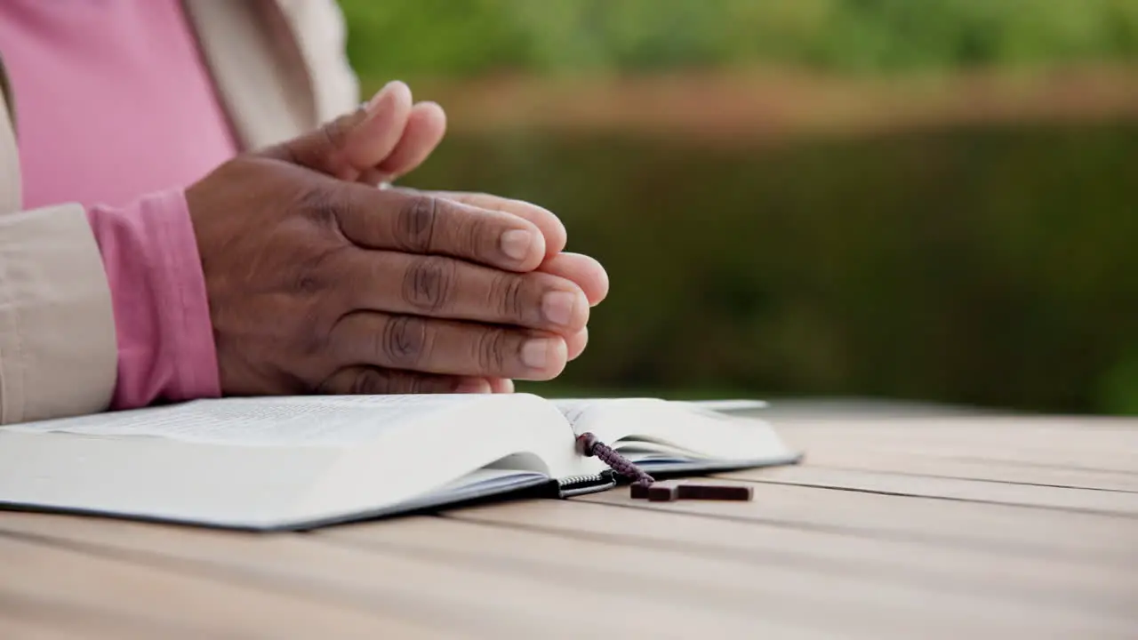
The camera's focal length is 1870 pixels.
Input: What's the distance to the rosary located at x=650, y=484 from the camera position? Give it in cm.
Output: ~78.0cm
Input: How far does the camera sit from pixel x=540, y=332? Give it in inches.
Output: ~35.1in
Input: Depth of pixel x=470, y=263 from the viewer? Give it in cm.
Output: ~90.2cm
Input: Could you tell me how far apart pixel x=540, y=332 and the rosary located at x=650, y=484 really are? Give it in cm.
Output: ~13.7cm
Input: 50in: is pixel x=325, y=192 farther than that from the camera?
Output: No
